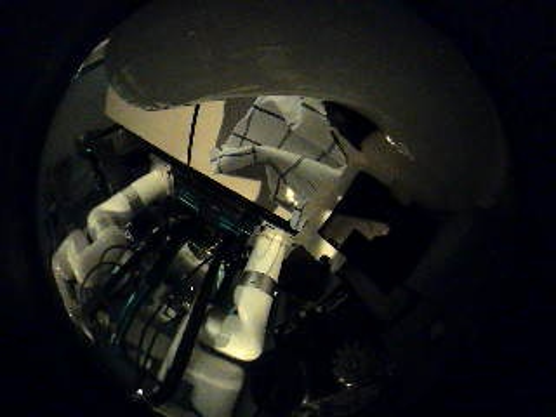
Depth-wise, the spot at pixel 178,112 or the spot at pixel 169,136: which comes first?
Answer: Pretty sure it's the spot at pixel 178,112.
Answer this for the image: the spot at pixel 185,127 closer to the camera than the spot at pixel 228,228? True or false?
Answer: True
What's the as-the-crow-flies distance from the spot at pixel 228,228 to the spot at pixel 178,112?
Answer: roughly 36.8 centimetres
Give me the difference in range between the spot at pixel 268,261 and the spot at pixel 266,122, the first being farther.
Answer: The spot at pixel 268,261 is farther by 17.0 centimetres.
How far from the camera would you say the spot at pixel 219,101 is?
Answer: Close to 17.8 centimetres.
